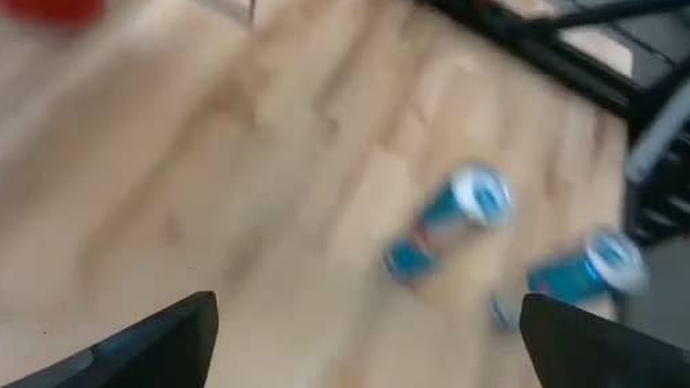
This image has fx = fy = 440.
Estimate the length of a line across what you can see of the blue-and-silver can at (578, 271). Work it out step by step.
Physical span ≈ 14.1 cm
Endpoints: (491, 298), (641, 253)
Span in the image = √((641 − 491)² + (298 − 253)²) = 157 px
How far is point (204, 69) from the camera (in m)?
0.464
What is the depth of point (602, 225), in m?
0.539
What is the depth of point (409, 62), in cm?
56.1
